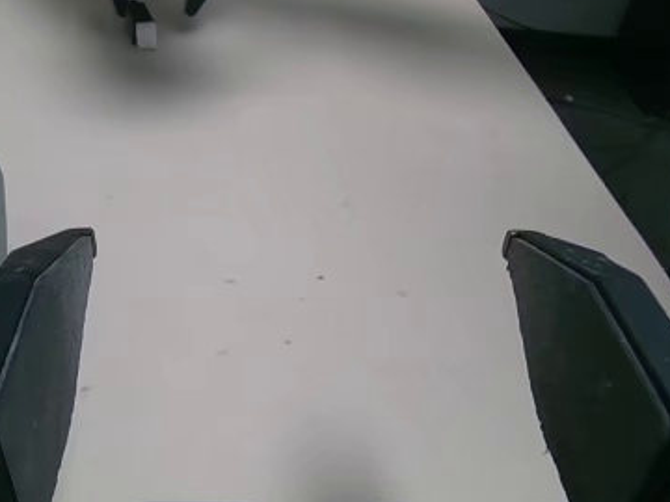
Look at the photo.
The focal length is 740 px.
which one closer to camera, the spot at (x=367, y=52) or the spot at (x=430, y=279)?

spot at (x=430, y=279)

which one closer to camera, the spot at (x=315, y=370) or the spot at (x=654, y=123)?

spot at (x=315, y=370)

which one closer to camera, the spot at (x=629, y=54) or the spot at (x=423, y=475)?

spot at (x=423, y=475)

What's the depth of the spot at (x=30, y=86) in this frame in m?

0.295

